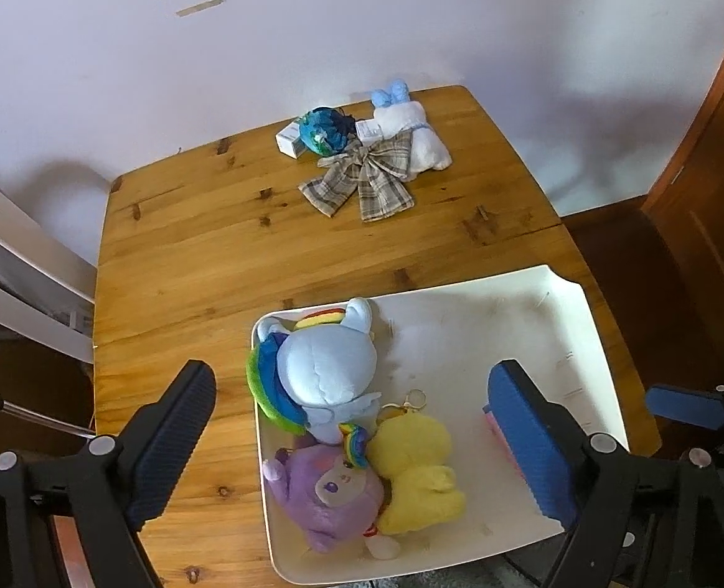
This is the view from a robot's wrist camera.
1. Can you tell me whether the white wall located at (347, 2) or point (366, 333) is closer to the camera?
point (366, 333)
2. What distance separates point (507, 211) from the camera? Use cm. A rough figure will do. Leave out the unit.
45
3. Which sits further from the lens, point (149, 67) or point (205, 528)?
point (149, 67)
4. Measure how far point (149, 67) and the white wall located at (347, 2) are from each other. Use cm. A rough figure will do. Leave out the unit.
29
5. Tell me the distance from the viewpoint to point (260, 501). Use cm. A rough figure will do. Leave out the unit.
33
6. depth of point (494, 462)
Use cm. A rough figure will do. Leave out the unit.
33
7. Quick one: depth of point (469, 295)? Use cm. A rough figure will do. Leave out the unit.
35
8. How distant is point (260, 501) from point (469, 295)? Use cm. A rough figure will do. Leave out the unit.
29
